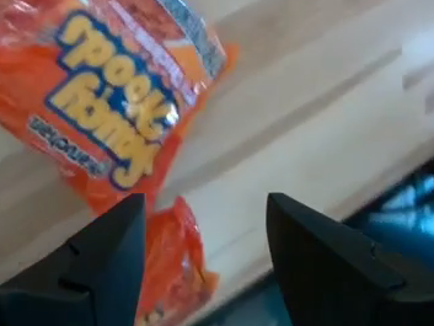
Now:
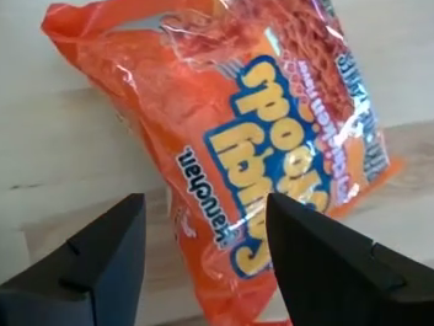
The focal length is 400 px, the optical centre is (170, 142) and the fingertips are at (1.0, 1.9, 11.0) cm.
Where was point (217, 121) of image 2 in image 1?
[52, 83]
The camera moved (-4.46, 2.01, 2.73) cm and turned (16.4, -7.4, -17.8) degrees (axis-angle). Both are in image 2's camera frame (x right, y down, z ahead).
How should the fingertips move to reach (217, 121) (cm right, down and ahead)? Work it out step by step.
Same point in image 1: (52, 83)
Lens distortion: small
Without the rotation = (52, 83) rotated by (-16.4, 7.4, 17.8) degrees = (112, 172)
Parallax in x = 112 - 217 = -105 px
Pixels from centre = 112 - 170 = -58 px
Depth = (focal length * move right - pixels from centre * move ahead) / parallax = (400 * (-4.46) - (-58) * 2.73) / (-105) = (-1784 - (-158.34)) / (-105) = -1625.66 / (-105) = 15.5 cm
Right of the camera = (x - centre x) * depth / focal length = (217 - 170) * 15.5 / 400 = 1.8 cm
Down from the camera = (y - centre y) * depth / focal length = (121 - 142) * 15.5 / 400 = -0.8 cm
From the fingertips = (right, down, depth) - fingertips = (1.8, -0.8, 15.5) - (1.0, 1.9, 11.0) = (0.8, -2.7, 4.5) cm
Between the fingers? no
